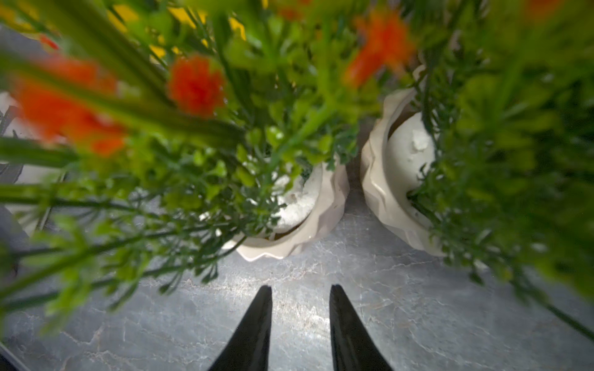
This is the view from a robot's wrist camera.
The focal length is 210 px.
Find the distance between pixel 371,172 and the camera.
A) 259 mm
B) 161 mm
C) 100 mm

C

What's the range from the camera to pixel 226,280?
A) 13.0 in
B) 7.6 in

B

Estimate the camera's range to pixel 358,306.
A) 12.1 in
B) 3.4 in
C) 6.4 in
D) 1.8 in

C

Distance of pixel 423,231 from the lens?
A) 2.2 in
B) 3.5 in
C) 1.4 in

B

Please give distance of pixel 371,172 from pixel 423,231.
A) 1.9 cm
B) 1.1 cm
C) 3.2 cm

C

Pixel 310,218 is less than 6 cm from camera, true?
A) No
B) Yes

A

